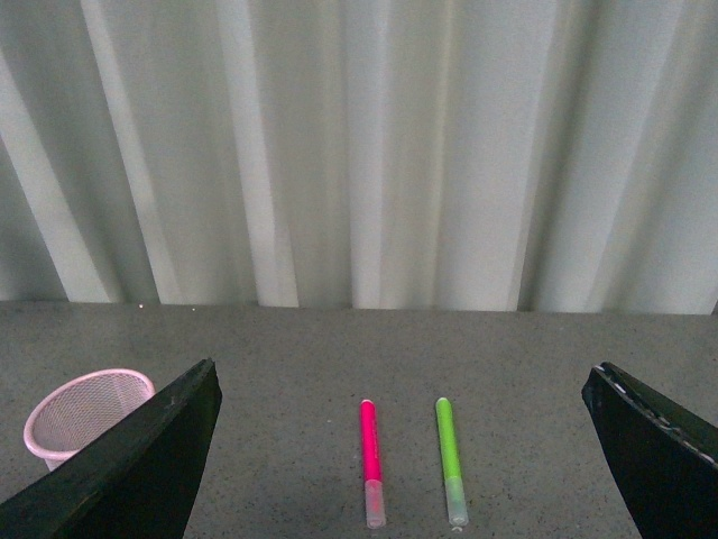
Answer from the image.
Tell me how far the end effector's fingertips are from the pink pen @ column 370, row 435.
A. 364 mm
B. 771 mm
A. 364 mm
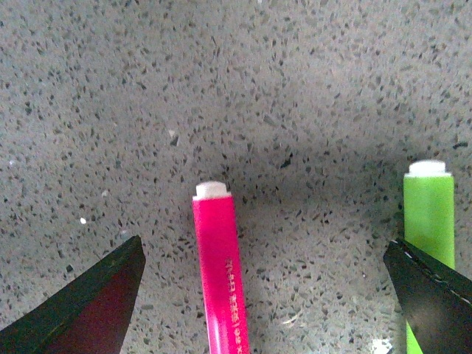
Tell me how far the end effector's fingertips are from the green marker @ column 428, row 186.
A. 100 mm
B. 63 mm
B. 63 mm
